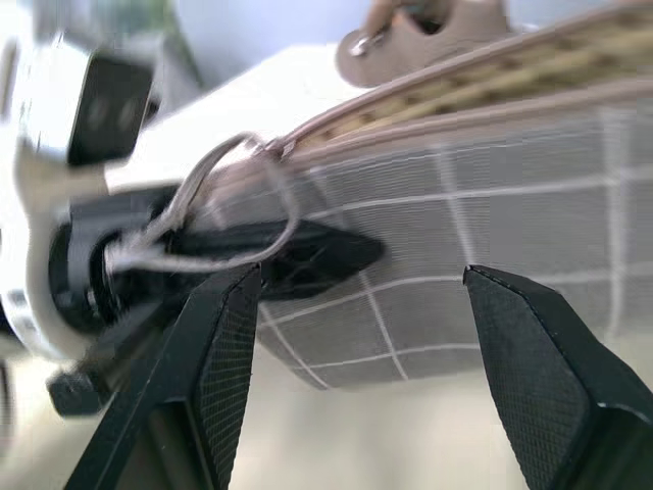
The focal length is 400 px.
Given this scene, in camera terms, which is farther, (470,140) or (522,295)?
(470,140)

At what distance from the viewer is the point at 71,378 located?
9.5 cm

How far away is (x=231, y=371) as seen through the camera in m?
0.072

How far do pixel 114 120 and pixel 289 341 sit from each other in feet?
0.353

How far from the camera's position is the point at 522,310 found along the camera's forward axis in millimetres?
75

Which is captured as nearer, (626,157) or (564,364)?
(564,364)

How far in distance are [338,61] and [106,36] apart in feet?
1.342

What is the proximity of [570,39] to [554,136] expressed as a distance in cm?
2.4

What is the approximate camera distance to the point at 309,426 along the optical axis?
0.639 ft

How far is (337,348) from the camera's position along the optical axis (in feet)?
0.586

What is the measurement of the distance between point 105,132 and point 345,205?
0.079m

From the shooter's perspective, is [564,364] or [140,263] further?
[140,263]

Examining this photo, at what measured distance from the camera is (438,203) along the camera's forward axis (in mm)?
129

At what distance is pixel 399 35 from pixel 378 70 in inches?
1.91

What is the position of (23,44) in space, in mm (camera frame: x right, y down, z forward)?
(-84, -56, 111)

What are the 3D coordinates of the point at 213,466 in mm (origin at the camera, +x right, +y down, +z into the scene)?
(-17, 35, 63)

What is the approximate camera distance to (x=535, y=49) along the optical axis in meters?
0.105

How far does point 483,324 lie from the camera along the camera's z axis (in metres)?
0.095

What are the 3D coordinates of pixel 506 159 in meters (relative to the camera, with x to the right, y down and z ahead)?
(0.053, -0.025, 0.116)

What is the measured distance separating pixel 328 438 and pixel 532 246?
0.125m

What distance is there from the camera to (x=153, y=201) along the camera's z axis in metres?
0.129
